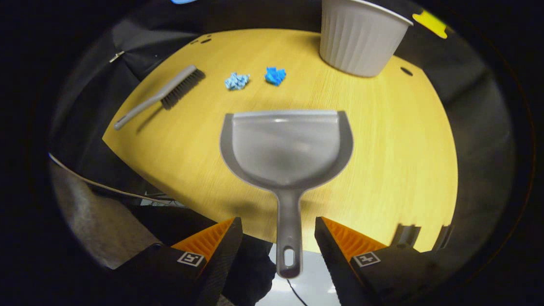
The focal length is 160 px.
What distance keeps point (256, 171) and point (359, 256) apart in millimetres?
194

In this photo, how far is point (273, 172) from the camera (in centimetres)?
23.4

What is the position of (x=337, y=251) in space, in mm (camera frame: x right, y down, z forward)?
(43, 75, 78)

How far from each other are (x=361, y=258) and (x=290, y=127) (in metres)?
0.23

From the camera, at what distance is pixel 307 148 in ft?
0.79

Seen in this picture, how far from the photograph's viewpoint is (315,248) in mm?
183

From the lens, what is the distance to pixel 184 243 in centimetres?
8.0

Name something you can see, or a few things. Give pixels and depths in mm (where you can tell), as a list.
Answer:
- grey plastic dustpan [287, 146]: 245 mm
- yellow wooden desktop [403, 160]

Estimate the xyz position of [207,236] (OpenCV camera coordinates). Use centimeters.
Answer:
(-5.0, 7.2, 9.5)

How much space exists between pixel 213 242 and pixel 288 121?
0.22 m

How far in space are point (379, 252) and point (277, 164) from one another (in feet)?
0.64

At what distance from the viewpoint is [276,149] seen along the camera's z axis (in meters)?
0.24

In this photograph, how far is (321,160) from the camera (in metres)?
0.23

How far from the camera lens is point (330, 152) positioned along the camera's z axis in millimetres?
233

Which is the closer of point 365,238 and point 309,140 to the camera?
point 365,238

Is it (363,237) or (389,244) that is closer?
(363,237)

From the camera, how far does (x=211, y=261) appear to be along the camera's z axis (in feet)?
0.22

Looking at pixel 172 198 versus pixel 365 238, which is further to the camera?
pixel 172 198
